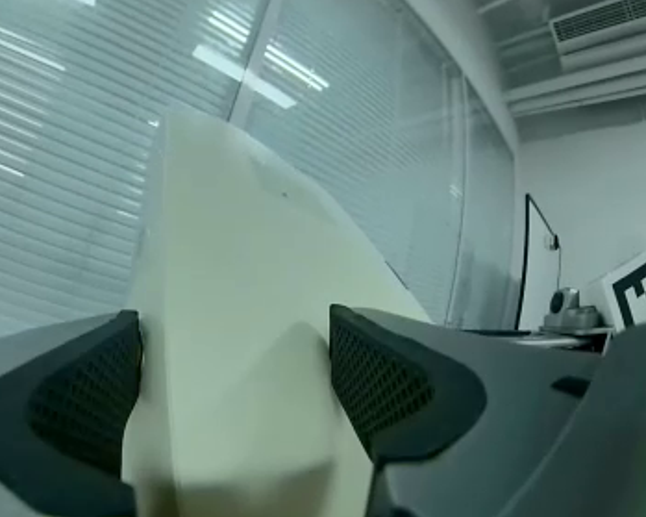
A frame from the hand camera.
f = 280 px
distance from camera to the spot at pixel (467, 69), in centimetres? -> ~129.9 cm
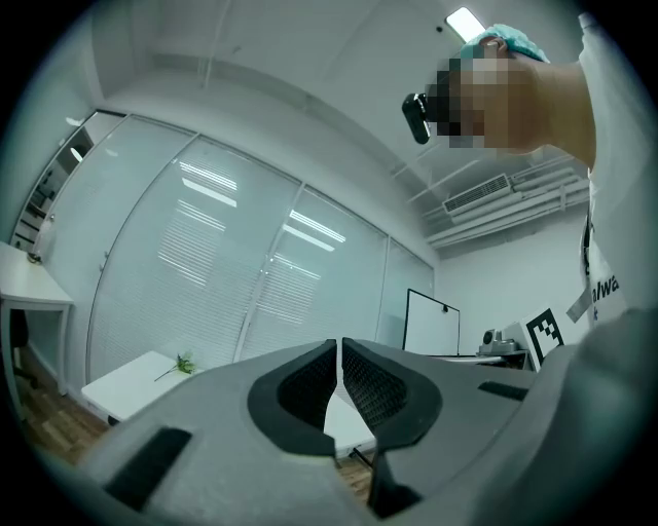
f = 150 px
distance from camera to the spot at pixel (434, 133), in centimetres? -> ~130.2 cm
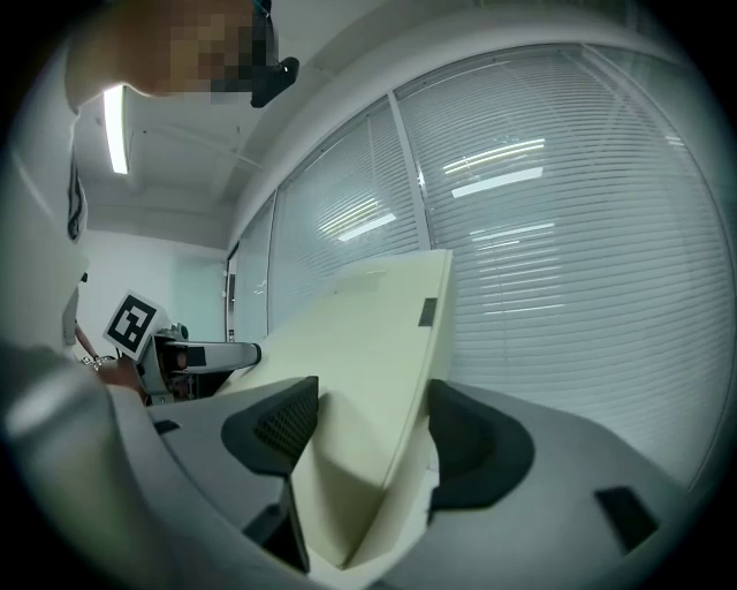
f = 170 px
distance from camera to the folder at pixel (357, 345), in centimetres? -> ~11.4 cm
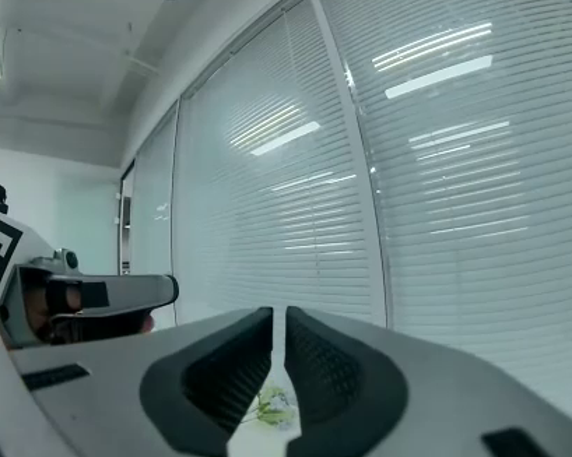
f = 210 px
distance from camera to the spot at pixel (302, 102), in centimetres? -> ~60.2 cm
